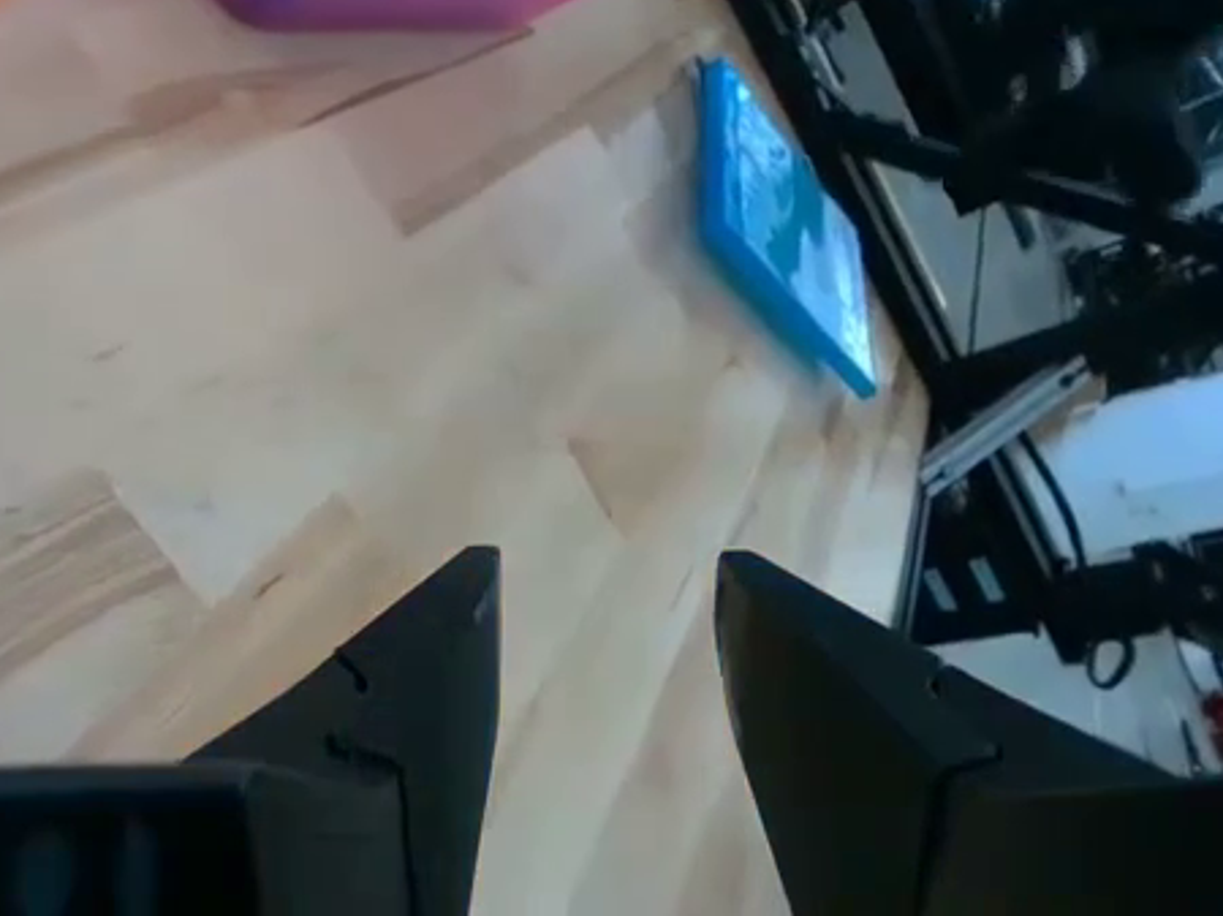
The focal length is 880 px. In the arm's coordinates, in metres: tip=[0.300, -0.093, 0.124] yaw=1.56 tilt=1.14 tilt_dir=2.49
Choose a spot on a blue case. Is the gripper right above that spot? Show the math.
Blue case: at (778, 232)
Spot straight below the gripper: (104, 698)
Gap right in the image ≈ 0.289 m
Gap up in the image ≈ 0.281 m
Image right, in the arm's axes = (cos(yaw), sin(yaw)) = (cos(1.56), sin(1.56)) = (0.011, 1.000)
Image up, in the arm's axes = (-sin(yaw), cos(yaw)) = (-1.000, 0.011)
Move = gap right × image right + gap up × image up = 0.289 × (0.011, 1.000) + 0.281 × (-1.000, 0.011) = (-0.278, 0.292) m
Target = tip + move = (0.300, -0.093) + (-0.278, 0.292) = (0.022, 0.199) m
Length of the move = √((-0.278)² + 0.292²) = 0.403 m
Lined up (within 0.02 m)? 0.403 ≥ 0.02, so no
